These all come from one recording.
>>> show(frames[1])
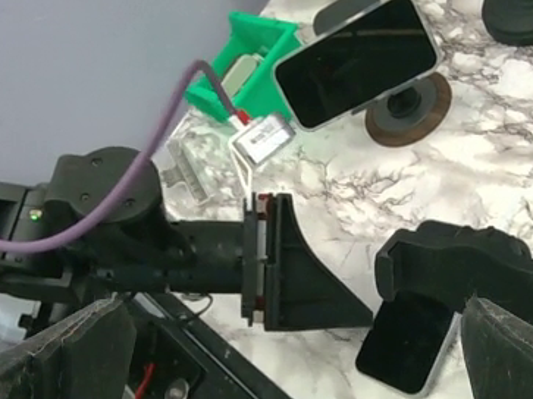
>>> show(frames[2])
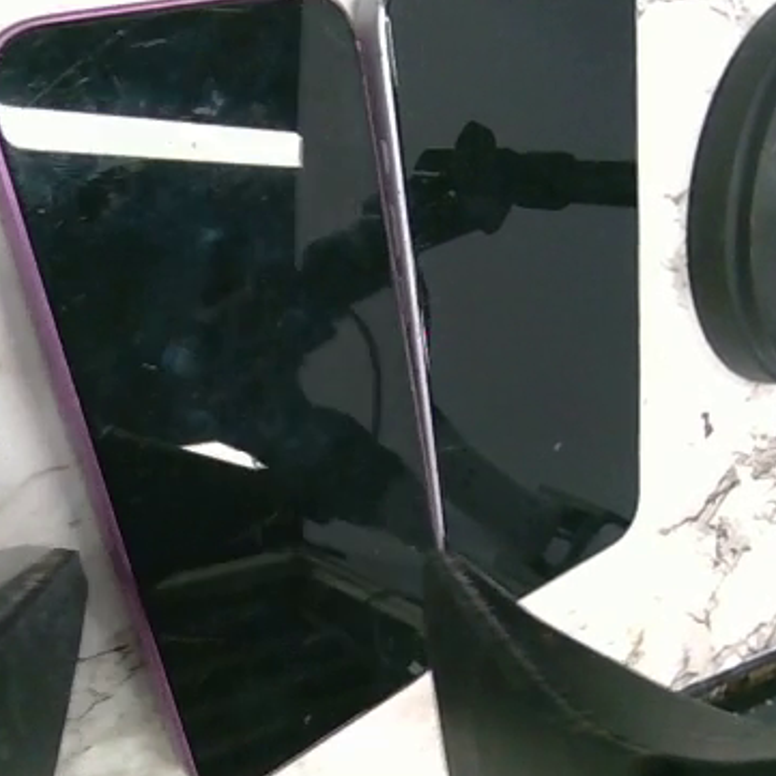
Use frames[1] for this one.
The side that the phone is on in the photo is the right.
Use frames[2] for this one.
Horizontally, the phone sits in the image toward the left.
